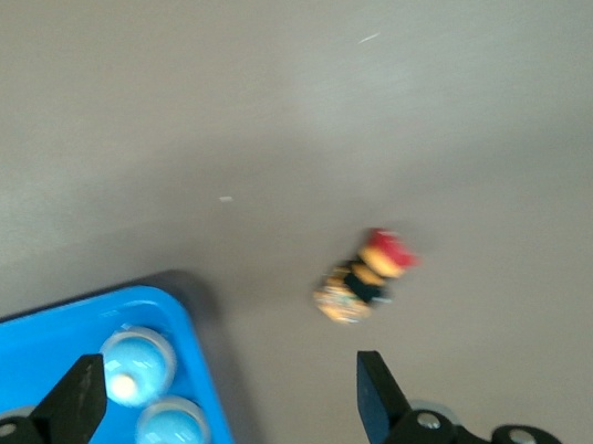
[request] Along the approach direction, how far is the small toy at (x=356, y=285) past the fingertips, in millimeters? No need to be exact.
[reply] 162 mm
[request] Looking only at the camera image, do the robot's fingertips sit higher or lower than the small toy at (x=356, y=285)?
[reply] Lower
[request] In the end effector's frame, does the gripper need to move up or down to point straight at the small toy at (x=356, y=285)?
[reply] Down
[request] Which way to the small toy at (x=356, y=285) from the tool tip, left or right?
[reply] Right
